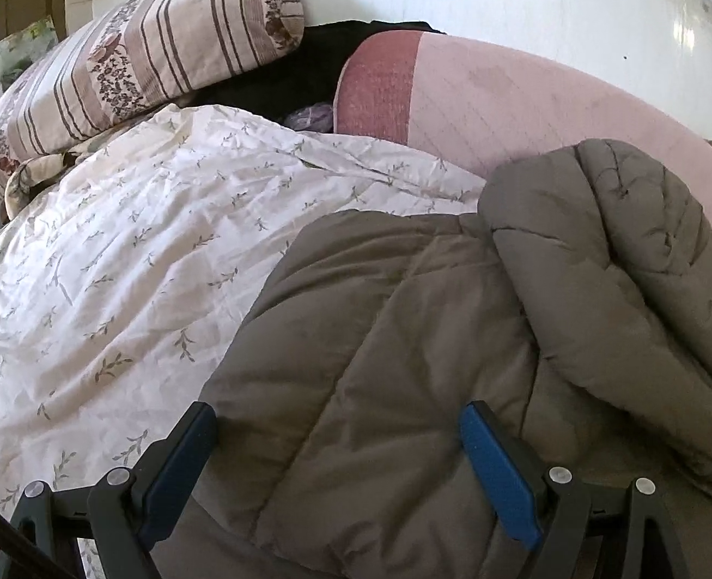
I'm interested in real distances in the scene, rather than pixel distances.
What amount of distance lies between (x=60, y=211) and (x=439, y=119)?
0.49m

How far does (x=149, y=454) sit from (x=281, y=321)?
0.238ft

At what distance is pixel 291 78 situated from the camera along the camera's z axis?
41.5 centimetres

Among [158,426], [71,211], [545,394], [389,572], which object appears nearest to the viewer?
[389,572]

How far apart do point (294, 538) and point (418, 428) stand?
0.173 ft

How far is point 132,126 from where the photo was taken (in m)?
0.38

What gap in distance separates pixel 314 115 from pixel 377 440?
44.8 cm

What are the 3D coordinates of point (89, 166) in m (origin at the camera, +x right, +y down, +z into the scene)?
(-0.379, -0.188, 0.346)

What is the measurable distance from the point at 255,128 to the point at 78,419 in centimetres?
37.1

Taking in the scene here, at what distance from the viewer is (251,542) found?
84 millimetres

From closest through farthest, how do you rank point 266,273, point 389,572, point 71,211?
1. point 389,572
2. point 266,273
3. point 71,211

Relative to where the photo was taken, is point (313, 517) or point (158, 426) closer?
point (313, 517)

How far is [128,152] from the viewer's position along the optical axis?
14.22 inches

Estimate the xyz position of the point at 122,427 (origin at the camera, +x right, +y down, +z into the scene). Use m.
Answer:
(-0.128, 0.074, 0.140)

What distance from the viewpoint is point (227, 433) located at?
101 millimetres

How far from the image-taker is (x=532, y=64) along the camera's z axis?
1.038 feet

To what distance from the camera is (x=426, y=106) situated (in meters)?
0.34

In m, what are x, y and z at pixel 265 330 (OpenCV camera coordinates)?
(-0.036, 0.016, 0.128)

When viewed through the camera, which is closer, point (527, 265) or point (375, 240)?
point (527, 265)

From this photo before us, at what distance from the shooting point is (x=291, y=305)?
0.13 metres

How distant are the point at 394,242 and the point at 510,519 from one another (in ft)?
0.40

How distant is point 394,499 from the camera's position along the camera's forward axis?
0.08 m

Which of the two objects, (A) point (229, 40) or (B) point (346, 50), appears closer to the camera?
(A) point (229, 40)
